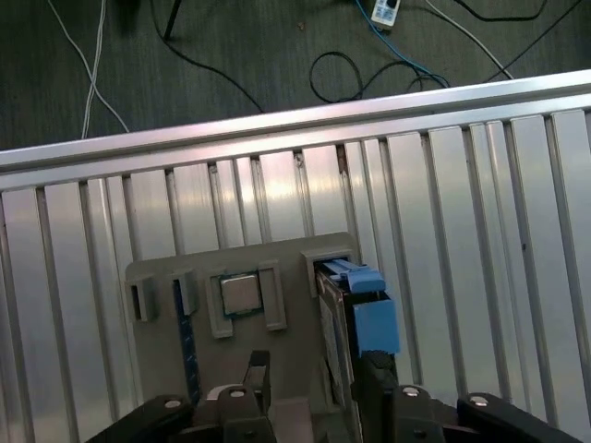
Answer false or true: the chip near (242,293) is to the right of the disk. False.
If this photo were flipped left-to-right, would the chip near (242,293) be to the left or right of the disk? Right.
To focus on the disk instead of the chip near (242,293), should a photographer set the lens farther or nearer? Nearer.
